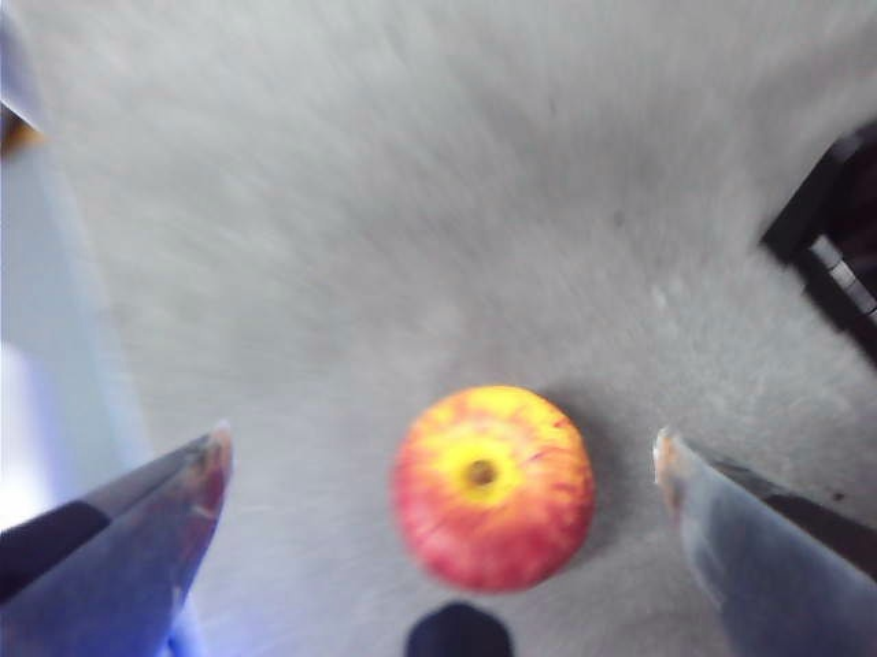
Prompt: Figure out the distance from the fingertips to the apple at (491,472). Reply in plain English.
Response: The apple at (491,472) is located 6.4 centimetres from the end effector's fingertips.

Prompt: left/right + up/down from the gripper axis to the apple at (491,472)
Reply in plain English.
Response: To line the gripper up with the apple at (491,472) in its own frame, it should move 1.3 centimetres right and 4.0 centimetres down.

